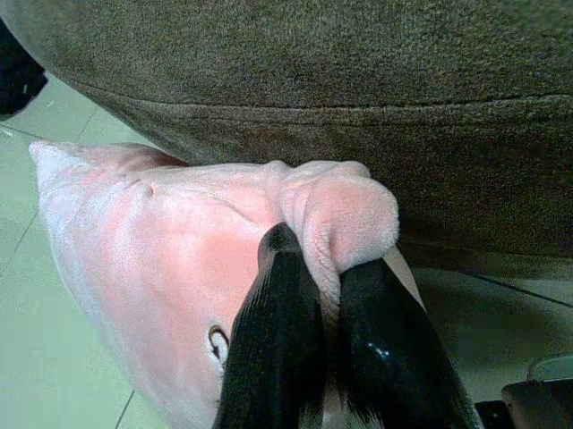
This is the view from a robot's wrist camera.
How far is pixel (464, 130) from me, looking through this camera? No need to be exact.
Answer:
0.11 metres.
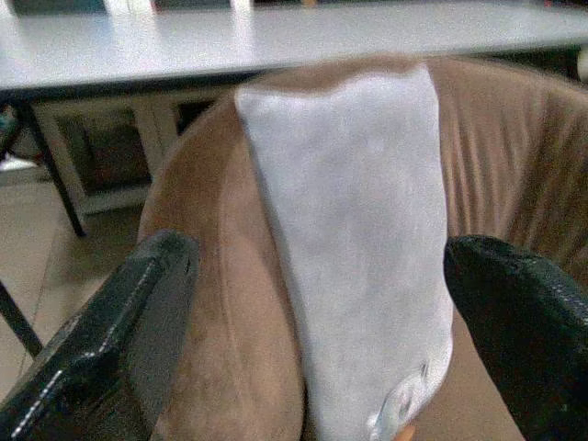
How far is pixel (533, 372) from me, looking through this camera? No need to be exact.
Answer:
0.07 metres.
